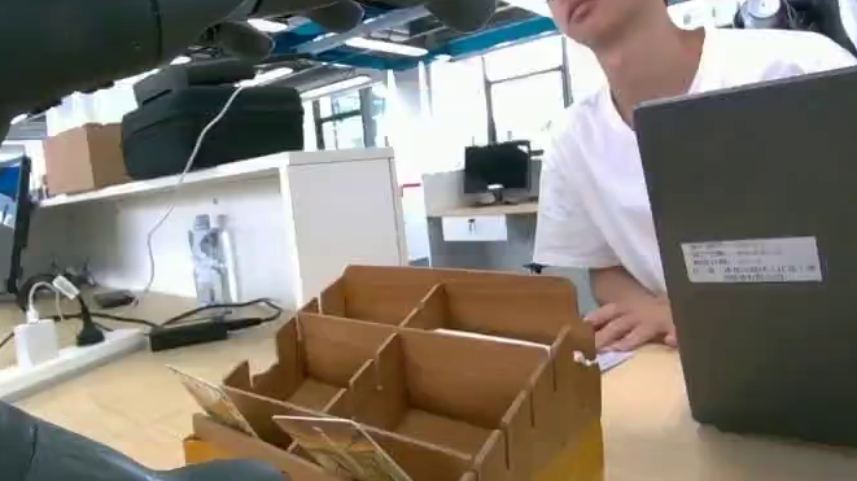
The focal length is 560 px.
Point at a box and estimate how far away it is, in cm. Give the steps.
Position in the image: (83, 154)
Edges: (78, 128), (89, 189)
Size in pixels = √((89 - 78)² + (189 - 128)²) = 62 px
True size ≈ 11.0 cm
Distance = focal length · true size / size in pixels = 560 · 11.0 / 62 = 99.4 cm
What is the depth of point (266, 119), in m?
0.77
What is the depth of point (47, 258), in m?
1.53
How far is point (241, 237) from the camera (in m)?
1.01
